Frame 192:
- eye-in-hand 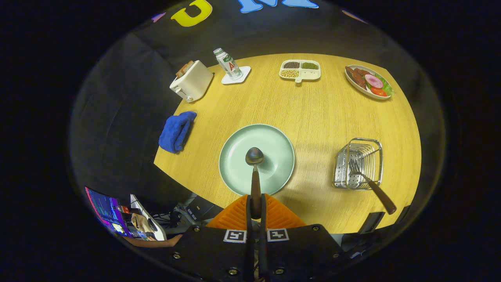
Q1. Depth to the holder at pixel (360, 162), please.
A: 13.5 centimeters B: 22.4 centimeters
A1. B

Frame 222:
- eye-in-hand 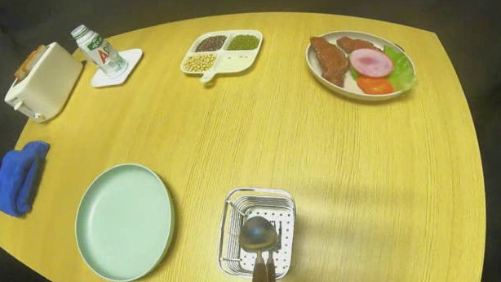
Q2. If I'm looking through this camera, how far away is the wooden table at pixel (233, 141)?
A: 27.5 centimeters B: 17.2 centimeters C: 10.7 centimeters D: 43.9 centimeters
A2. D

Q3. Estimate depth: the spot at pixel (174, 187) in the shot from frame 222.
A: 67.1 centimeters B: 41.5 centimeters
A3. B

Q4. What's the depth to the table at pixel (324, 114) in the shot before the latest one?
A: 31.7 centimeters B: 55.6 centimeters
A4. A

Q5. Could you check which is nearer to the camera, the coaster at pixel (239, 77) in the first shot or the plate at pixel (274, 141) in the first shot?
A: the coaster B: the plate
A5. B

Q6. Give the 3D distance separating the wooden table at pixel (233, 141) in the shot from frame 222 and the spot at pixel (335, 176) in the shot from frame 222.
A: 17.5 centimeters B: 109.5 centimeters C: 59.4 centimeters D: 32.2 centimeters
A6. A

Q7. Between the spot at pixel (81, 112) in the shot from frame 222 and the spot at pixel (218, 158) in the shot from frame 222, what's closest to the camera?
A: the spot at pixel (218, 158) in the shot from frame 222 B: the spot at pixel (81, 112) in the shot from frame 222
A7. A

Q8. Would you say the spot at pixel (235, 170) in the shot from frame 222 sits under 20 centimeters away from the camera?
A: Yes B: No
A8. B

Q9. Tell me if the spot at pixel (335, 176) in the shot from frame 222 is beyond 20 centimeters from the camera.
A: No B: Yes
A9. B

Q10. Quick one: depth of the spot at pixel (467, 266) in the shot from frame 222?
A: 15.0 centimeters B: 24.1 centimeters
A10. B

